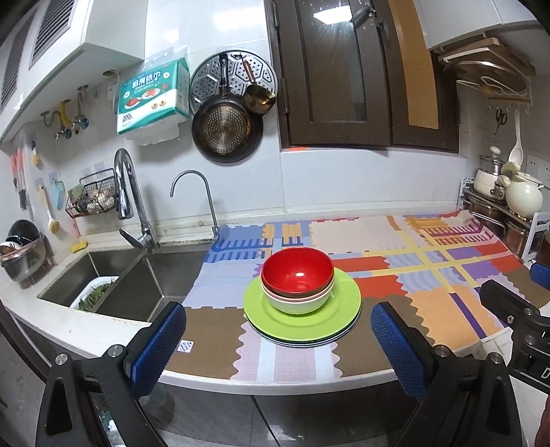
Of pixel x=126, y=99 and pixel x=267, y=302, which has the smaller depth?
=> Pixel x=267, y=302 is in front.
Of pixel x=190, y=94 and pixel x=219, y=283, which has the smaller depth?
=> Pixel x=219, y=283 is in front.
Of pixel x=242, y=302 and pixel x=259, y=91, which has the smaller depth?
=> Pixel x=242, y=302 is in front.
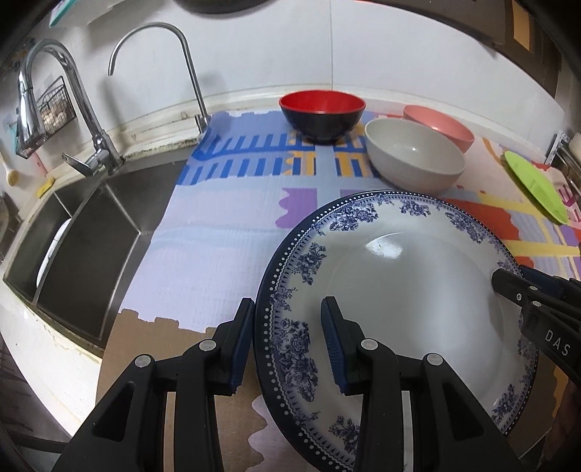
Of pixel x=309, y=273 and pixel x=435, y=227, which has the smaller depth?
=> Pixel x=309, y=273 is in front.
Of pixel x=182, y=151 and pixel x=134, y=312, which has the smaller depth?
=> Pixel x=134, y=312 is in front.
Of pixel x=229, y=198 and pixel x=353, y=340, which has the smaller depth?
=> Pixel x=353, y=340 is in front.
